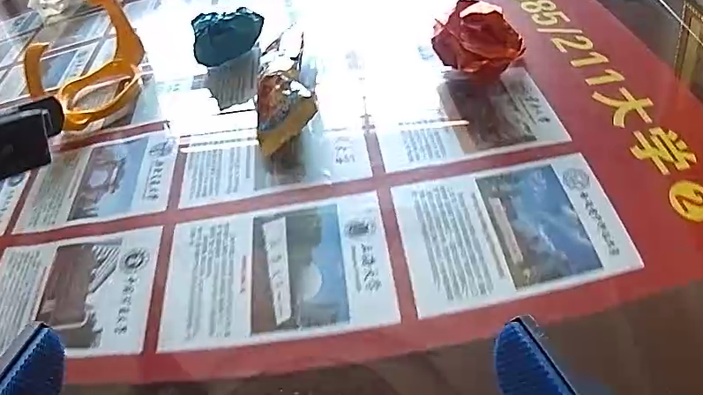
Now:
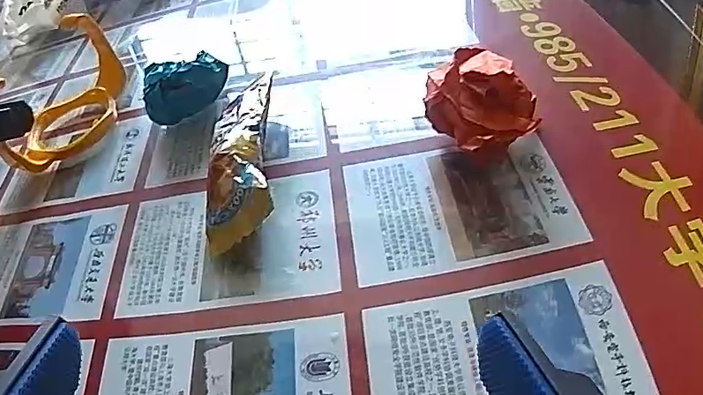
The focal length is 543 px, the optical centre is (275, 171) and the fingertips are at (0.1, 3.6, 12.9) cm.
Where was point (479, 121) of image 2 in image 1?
[476, 51]
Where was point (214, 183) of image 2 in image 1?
[264, 97]
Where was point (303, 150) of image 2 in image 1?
[330, 82]
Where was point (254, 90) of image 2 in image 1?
[292, 31]
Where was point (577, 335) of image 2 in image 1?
[563, 202]
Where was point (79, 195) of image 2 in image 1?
[135, 122]
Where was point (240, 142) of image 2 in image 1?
[284, 67]
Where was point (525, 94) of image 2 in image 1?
[513, 34]
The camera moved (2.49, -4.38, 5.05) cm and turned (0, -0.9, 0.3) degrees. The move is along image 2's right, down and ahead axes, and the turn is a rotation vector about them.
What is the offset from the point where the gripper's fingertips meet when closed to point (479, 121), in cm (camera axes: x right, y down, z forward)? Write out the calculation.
Match in image 1: (476, 51)
Lens distortion: too large to triangulate
Depth ~ 22.1 cm
Right of the camera ~ 8.8 cm
Down from the camera ~ -2.2 cm
From the fingertips = (right, down, depth) - fingertips = (8.8, -2.2, 22.1) - (0.1, 3.6, 12.9) = (8.7, -5.8, 9.2) cm
Between the fingers? no
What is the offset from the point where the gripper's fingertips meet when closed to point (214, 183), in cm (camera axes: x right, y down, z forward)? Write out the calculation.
Match in image 1: (264, 97)
Lens distortion: small
With the camera's turn undone = (264, 97) rotated by (0, 0.9, -0.3) degrees = (272, 97)
Shift in y = 97 - 183 = -86 px
Pixels from centre = 97 - 171 = -74 px
Depth = (focal length * move down - pixels from centre * move ahead) / shift = (543 * (-4.38) - (-74) * 5.05) / (-86) = (-2378.34 - (-373.7)) / (-86) = -2004.64 / (-86) = 23.3 cm
Right of the camera = (x - centre x) * depth / focal length = (214 - 275) * 23.3 / 543 = -2.6 cm
Down from the camera = (y - centre y) * depth / focal length = (183 - 171) * 23.3 / 543 = 0.5 cm
From the fingertips = (right, down, depth) - fingertips = (-2.6, 0.5, 23.3) - (0.1, 3.6, 12.9) = (-2.7, -3.1, 10.4) cm
Between the fingers? no
